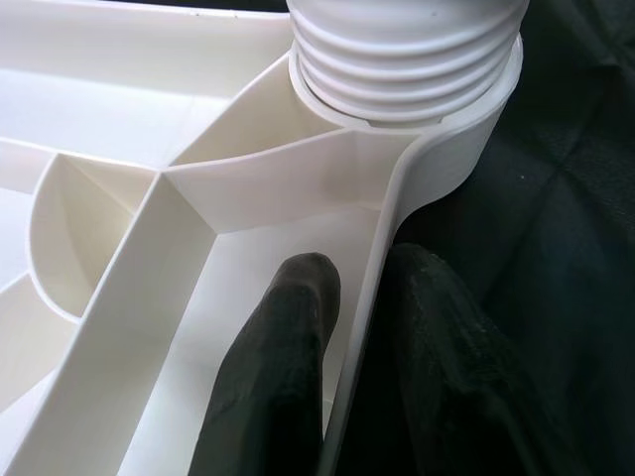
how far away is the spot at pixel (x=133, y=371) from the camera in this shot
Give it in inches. Looks like 4 in.
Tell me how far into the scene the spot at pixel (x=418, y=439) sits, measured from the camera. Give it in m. I'd say 0.07 m.
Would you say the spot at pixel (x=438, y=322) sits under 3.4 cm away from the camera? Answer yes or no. no
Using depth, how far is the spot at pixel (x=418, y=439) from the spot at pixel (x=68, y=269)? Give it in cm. The distance is about 11 cm.
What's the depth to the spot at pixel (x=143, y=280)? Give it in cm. About 11 cm.
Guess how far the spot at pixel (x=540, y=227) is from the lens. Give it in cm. I'd say 11 cm.
